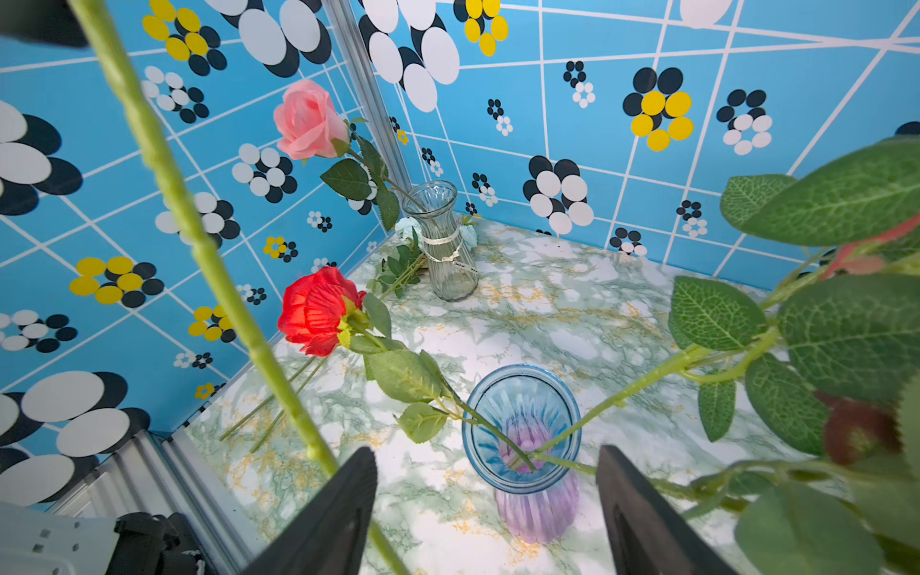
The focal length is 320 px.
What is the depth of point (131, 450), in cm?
56.2
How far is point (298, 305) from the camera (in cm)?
27.2
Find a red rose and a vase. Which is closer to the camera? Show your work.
Red rose: at (314, 310), depth ≈ 27.2 cm
Vase: at (452, 272), depth ≈ 63.1 cm
Compare the depths: 27.2 < 63.1
Answer: red rose
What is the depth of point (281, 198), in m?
0.683
